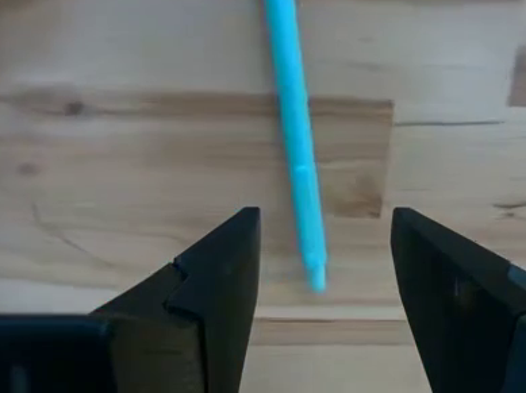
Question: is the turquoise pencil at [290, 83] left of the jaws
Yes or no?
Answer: Yes

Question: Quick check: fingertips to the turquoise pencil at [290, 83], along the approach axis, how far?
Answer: 4.5 cm

